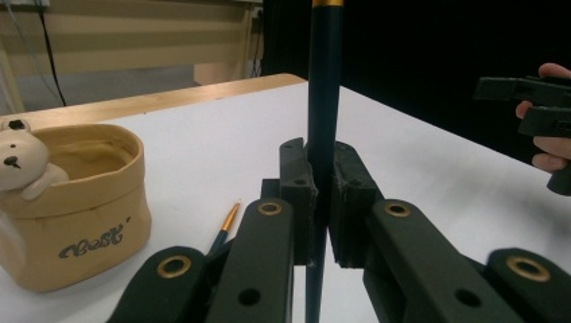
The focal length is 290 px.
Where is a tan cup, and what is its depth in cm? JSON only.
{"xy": [72, 232], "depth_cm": 15.8}
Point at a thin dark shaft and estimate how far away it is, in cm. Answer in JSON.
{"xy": [318, 156], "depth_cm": 9.1}
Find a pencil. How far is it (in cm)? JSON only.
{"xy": [222, 233], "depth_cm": 22.7}
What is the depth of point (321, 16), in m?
0.078
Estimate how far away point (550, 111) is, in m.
0.244
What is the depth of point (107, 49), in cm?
134.3
